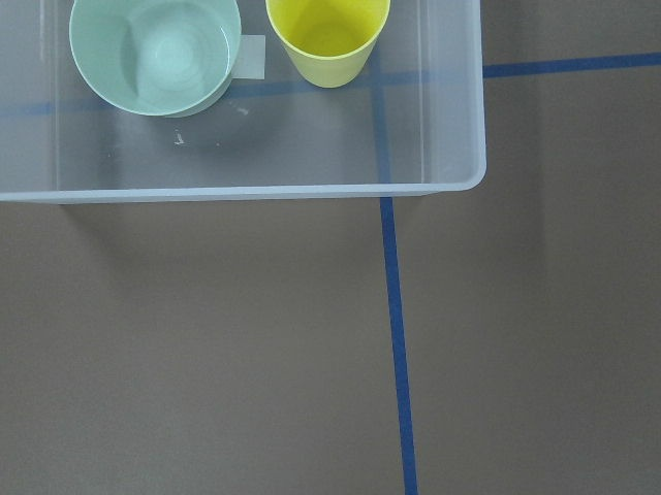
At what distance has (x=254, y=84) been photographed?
14.87 inches

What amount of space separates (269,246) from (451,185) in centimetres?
15.8

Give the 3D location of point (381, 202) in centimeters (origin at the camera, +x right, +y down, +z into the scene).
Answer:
(4.0, -3.8, 37.7)

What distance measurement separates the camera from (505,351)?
37.7 centimetres

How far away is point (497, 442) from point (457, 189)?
0.714ft

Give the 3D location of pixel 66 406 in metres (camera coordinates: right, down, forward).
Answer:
(-0.207, 0.123, 0.375)

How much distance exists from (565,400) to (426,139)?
23.3cm

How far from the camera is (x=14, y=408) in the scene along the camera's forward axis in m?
0.375

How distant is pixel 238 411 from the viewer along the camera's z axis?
0.376 meters

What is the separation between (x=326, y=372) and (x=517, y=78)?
0.905 ft

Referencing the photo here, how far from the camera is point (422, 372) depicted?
1.235 ft

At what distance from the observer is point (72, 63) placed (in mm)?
377

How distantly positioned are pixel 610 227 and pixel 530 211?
0.065m

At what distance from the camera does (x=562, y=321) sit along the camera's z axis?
1.236 ft

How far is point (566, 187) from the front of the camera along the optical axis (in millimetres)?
377

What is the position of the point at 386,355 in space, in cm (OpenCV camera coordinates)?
(4.4, 8.2, 37.6)

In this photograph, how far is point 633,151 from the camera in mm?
378

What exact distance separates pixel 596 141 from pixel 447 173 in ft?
0.445
